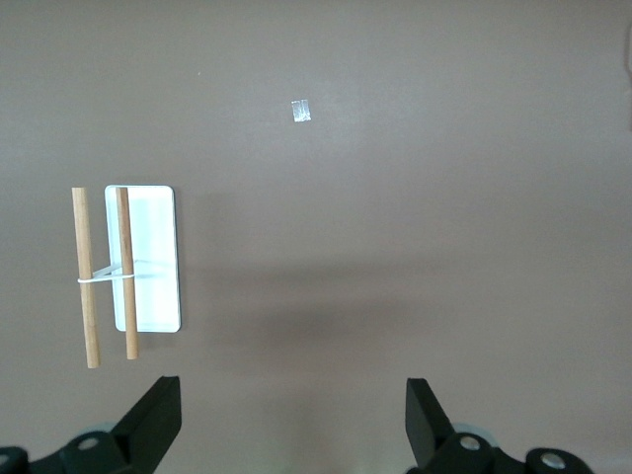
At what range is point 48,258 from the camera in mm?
609

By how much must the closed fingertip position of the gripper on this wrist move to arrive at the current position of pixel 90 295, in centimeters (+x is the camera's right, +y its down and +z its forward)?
(-28.3, 0.8, 32.3)

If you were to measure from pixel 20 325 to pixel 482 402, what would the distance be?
78.2 cm

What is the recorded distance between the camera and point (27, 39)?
55.7 centimetres

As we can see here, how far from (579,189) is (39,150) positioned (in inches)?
32.78

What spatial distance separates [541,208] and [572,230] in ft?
0.202

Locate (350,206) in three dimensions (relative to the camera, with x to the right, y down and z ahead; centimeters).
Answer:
(4.8, -5.3, 59.2)

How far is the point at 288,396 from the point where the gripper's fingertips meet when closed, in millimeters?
522

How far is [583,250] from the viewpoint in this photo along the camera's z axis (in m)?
0.599

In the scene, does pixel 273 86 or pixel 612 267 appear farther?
pixel 612 267

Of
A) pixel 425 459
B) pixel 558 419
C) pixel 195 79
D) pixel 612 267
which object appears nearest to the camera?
pixel 425 459

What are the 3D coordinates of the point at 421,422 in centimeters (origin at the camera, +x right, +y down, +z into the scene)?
(3.4, 6.0, 12.6)

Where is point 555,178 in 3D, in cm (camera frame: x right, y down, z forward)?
(36.2, -9.7, 58.1)

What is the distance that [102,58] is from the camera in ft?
1.838

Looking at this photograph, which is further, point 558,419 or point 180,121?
point 558,419

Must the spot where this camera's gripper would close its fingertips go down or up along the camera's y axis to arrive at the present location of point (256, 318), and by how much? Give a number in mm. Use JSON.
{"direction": "down", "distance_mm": 63}

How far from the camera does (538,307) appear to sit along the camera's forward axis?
0.614 m

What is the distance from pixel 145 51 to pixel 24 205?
0.308 m

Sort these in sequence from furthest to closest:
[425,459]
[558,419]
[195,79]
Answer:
[558,419] > [195,79] > [425,459]

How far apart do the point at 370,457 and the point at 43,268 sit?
63.2 cm

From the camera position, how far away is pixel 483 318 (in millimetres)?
618

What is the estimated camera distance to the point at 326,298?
61.5 centimetres

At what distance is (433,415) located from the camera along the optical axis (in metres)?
0.120

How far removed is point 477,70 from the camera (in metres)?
0.557

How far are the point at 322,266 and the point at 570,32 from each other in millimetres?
498

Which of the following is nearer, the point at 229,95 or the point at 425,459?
the point at 425,459

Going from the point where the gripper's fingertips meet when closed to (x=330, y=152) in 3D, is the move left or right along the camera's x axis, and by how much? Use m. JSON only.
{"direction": "right", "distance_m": 0.027}
